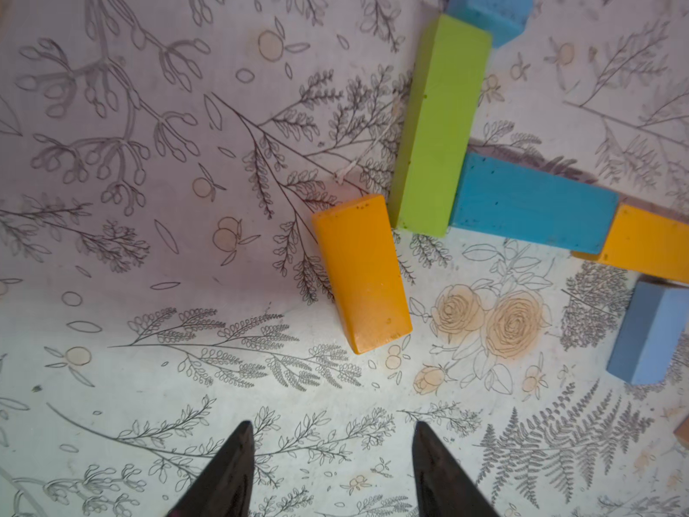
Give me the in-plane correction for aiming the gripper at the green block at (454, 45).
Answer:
right: 4.5 cm, then up: 10.9 cm
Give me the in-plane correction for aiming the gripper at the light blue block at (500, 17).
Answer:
right: 6.2 cm, then up: 11.8 cm
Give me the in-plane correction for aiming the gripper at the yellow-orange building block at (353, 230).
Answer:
right: 0.7 cm, then up: 4.9 cm
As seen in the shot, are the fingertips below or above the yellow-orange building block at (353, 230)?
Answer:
below
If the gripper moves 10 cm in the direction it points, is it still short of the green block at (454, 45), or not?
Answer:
no
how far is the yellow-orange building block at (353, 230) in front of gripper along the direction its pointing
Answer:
about 4.6 cm
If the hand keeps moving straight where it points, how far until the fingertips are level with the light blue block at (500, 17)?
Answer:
about 7.5 cm
